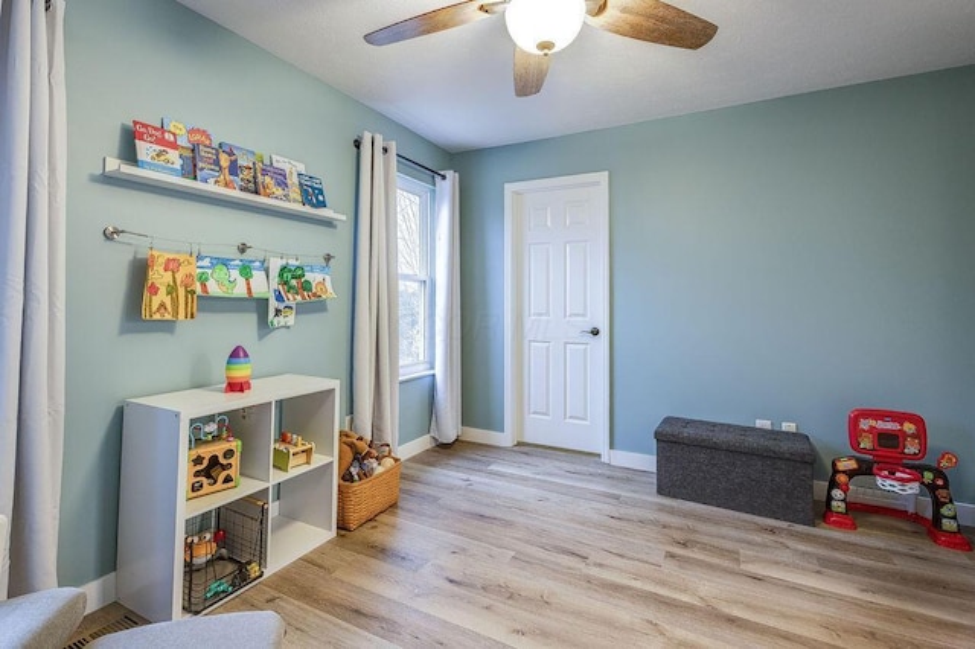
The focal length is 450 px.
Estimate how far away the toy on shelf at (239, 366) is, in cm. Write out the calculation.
Opposite edges: (238, 345), (237, 392)
Real size ≈ 19.8 cm
Size in pixels = sqrt((238 - 237)^2 + (392 - 345)^2) = 47 px
Distance = focal length * real size / size in pixels = 450 * 19.8 / 47 = 189.6 cm
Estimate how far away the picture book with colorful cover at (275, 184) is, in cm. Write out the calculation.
Opposite edges: (272, 165), (272, 198)
Real size ≈ 16.9 cm
Size in pixels = 198 - 165 = 33 px
Distance = focal length * real size / size in pixels = 450 * 16.9 / 33 = 230.5 cm
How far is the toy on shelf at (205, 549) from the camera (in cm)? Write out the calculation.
Opposite edges: (184, 553), (226, 553)
Real size ≈ 17.6 cm
Size in pixels = 226 - 184 = 42 px
Distance = focal length * real size / size in pixels = 450 * 17.6 / 42 = 188.6 cm
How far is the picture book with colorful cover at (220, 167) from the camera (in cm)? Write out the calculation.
Opposite edges: (194, 167), (239, 167)
Real size ≈ 19.8 cm
Size in pixels = 239 - 194 = 45 px
Distance = focal length * real size / size in pixels = 450 * 19.8 / 45 = 198.0 cm
